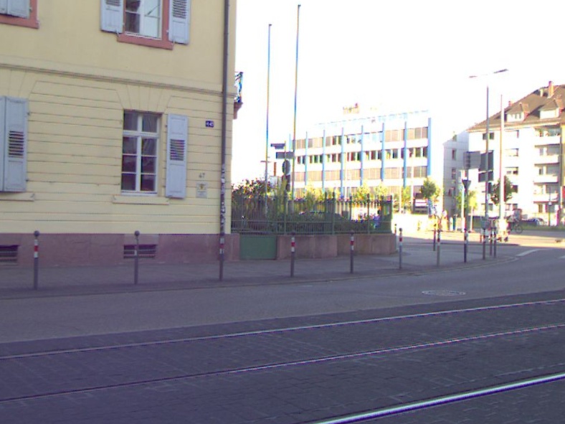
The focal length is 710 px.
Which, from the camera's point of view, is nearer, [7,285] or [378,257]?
[7,285]

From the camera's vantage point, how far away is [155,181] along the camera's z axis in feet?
57.8

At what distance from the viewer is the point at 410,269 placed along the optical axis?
17685 mm

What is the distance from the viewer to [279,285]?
13.5 metres

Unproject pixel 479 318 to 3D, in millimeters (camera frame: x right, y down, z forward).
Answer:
(2541, 1331, 9638)

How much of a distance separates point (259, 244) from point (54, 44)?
7586 mm

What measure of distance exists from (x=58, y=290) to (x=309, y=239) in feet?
32.9

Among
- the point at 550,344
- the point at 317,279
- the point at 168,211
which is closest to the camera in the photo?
the point at 550,344

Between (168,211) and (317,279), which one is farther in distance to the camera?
(168,211)

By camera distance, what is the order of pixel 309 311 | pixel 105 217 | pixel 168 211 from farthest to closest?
pixel 168 211 > pixel 105 217 > pixel 309 311

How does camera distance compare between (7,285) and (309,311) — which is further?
(7,285)

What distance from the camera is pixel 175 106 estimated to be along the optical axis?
1784 centimetres

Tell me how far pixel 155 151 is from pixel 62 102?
273cm

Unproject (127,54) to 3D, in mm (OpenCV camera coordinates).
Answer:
(-3806, -3723, 16955)

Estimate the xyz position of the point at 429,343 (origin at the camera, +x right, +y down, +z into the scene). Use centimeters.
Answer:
(150, 131, 762)

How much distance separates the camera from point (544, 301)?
11.5 m

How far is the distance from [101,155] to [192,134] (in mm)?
2610

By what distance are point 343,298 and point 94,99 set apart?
26.9 ft

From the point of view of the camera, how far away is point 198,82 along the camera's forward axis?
59.5ft

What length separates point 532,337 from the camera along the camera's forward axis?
809cm

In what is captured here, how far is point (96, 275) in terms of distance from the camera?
1373 cm

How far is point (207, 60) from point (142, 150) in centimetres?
294

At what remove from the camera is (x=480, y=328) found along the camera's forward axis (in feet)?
28.7
